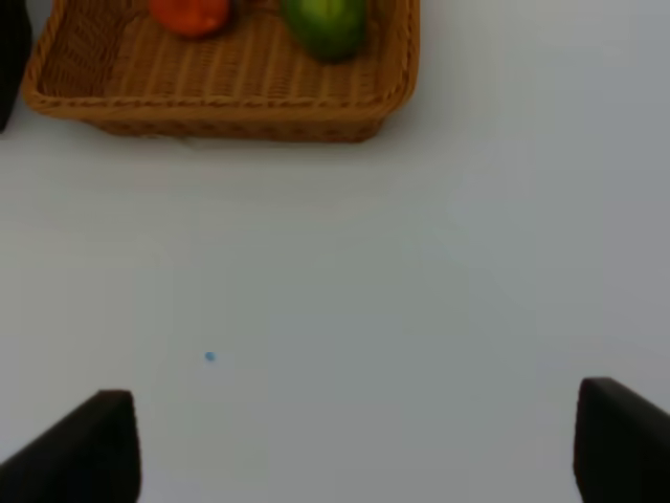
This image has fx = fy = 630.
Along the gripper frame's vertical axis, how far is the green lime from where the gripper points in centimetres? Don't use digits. five centimetres up
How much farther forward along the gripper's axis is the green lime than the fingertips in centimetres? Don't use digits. forty-three centimetres
